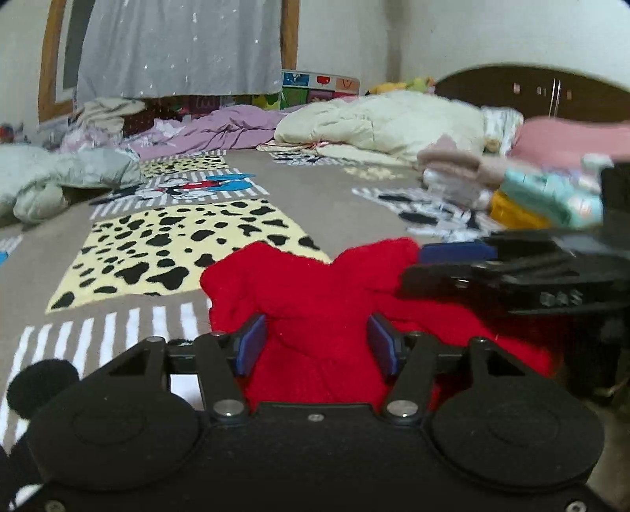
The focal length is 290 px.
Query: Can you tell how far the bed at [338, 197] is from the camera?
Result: 52.3 cm
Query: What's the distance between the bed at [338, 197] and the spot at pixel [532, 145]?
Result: 86.2 cm
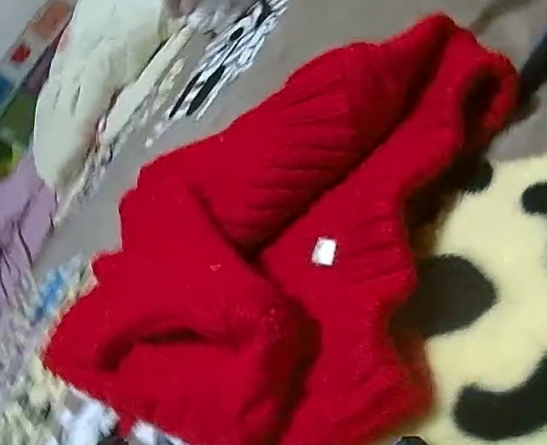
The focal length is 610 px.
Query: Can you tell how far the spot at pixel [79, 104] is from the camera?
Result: 120.9 cm
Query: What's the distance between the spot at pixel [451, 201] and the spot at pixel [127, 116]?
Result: 106.1 cm
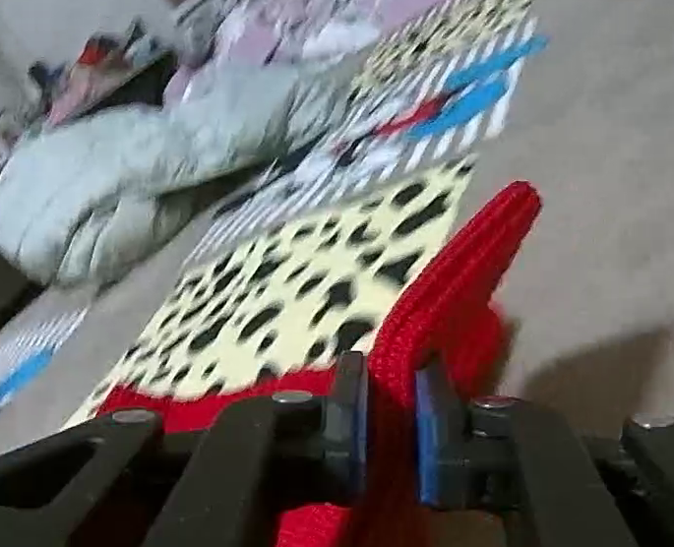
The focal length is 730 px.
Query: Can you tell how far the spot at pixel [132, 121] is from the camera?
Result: 92.2 cm
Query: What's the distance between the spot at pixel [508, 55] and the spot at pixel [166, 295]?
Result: 37.8 cm
